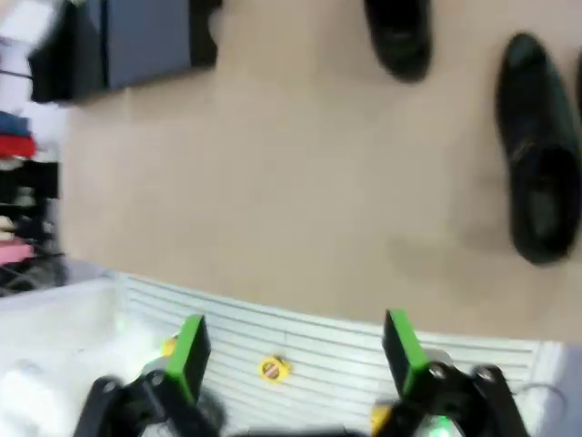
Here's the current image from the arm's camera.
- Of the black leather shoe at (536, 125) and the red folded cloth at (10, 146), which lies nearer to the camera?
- Pretty sure it's the black leather shoe.
